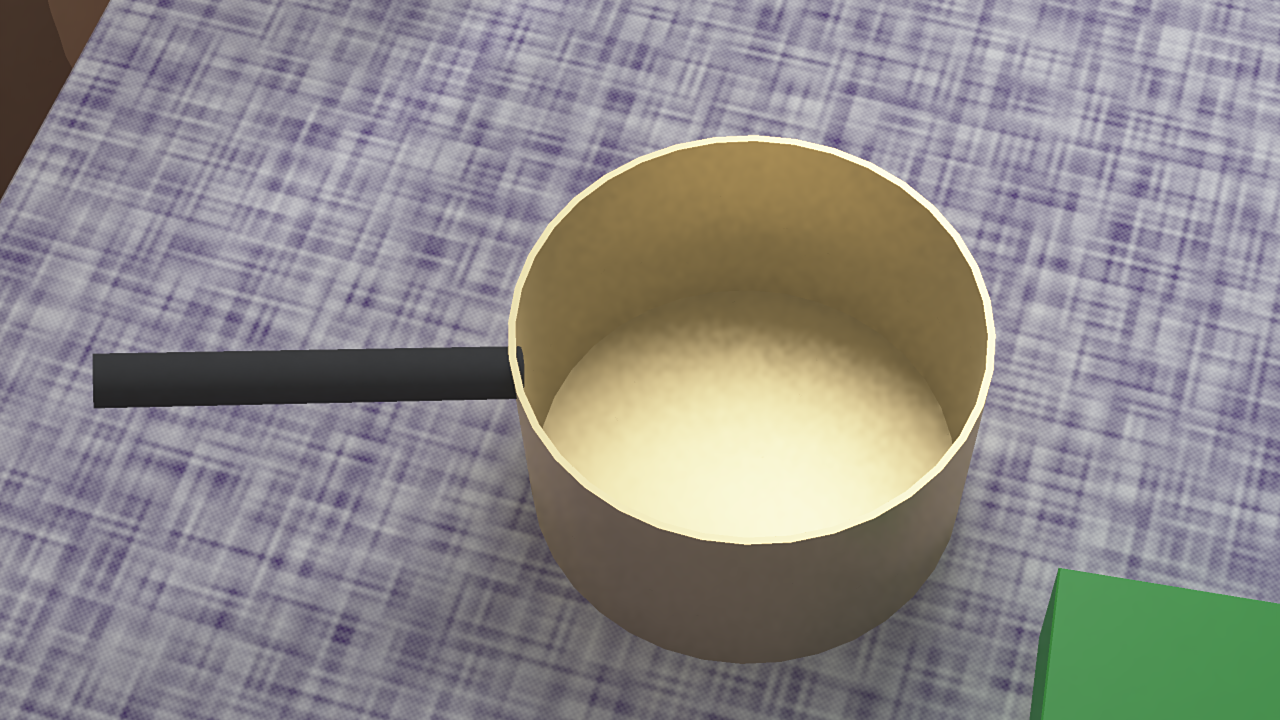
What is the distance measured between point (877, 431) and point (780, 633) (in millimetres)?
126

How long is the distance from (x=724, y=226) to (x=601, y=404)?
9.9 cm

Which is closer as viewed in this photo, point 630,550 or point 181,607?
point 630,550

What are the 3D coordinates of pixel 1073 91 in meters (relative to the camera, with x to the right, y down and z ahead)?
(0.216, -0.134, 1.192)

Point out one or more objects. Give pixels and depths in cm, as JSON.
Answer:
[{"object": "pot", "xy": [704, 392], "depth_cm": 109.7}]

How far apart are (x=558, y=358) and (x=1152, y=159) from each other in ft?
1.034

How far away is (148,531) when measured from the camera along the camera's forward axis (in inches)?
42.07

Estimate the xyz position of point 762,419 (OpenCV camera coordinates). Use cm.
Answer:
(5.6, 2.7, 108.9)

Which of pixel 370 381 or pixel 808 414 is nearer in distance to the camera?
pixel 370 381

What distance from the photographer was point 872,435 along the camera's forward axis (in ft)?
3.554

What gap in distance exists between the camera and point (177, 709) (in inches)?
40.24

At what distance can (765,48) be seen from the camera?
1210 millimetres

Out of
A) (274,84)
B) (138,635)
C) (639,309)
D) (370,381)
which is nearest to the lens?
(370,381)

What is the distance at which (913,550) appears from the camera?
0.994m

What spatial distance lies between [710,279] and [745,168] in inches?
3.26

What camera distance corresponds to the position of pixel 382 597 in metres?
1.049

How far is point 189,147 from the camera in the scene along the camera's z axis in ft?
3.883

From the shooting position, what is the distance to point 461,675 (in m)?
1.028
